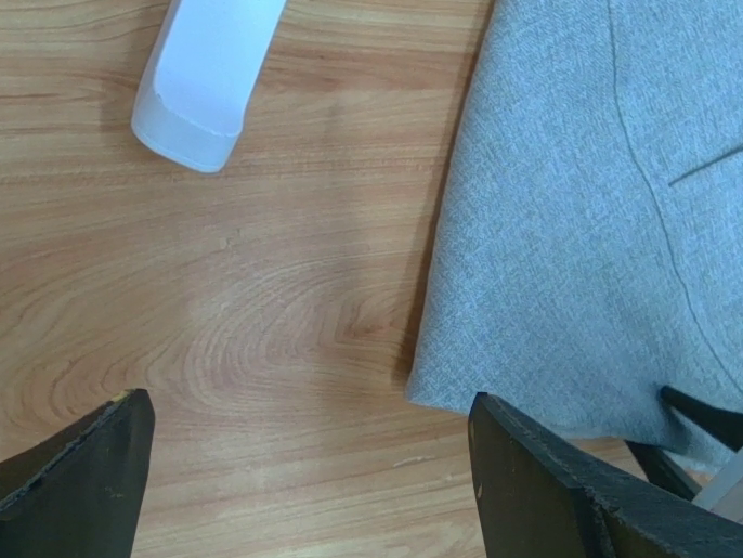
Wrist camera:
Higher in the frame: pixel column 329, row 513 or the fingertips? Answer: The fingertips.
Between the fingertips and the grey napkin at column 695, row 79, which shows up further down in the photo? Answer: The fingertips.
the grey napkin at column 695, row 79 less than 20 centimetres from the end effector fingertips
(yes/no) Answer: No.
